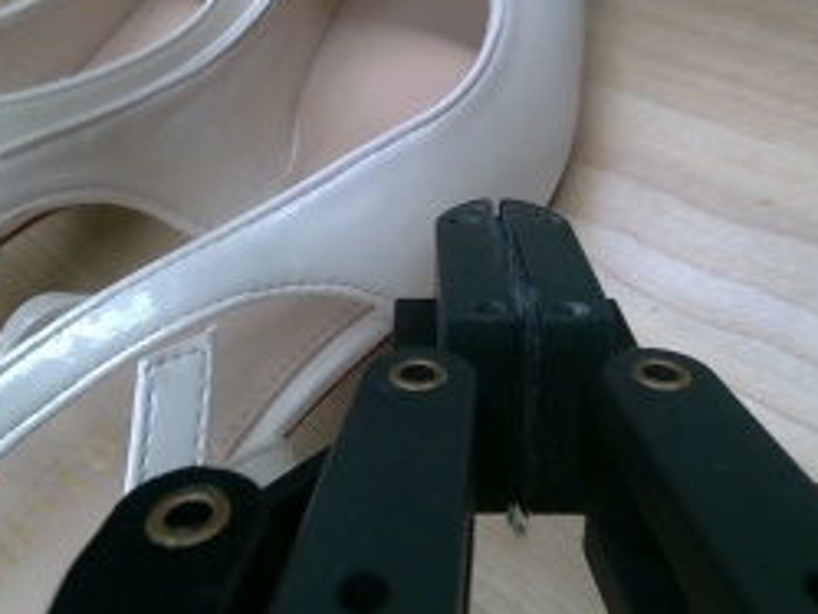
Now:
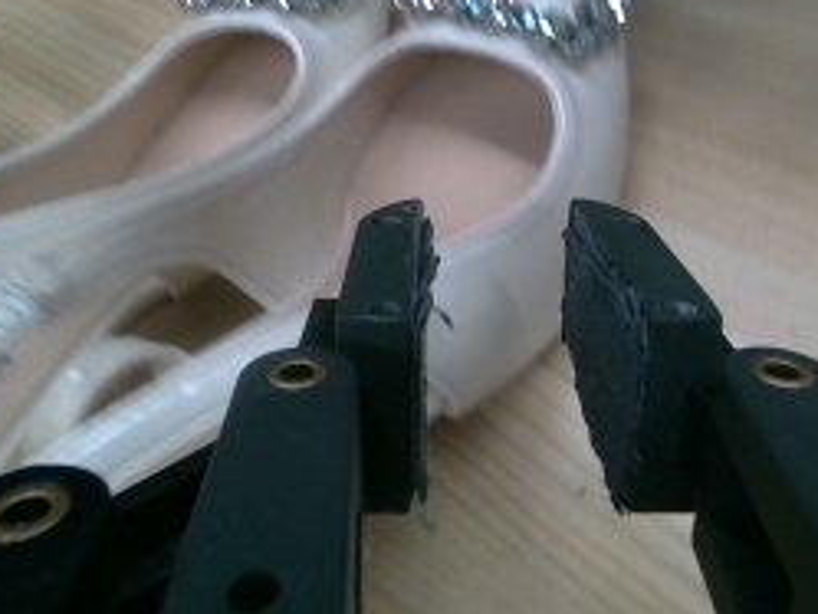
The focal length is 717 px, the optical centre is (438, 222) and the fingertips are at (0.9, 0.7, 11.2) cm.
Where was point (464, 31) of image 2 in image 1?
out of view
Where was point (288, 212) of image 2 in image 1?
[219, 136]
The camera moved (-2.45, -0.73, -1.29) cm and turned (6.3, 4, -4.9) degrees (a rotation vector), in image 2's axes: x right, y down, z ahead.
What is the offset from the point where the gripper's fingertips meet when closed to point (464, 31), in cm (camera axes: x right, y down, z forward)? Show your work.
In image 1: out of view, so can't triangulate
Estimated depth ~ 17.9 cm
Right of the camera = (x - centre x) * depth / focal length = (464 - 438) * 17.9 / 717 = 0.6 cm
Down from the camera = (y - centre y) * depth / focal length = (31 - 222) * 17.9 / 717 = -4.8 cm
From the fingertips = (right, down, depth) - fingertips = (0.6, -4.8, 17.9) - (0.9, 0.7, 11.2) = (-0.3, -5.5, 6.7) cm
If I closed now, would that point be between the fingertips? no
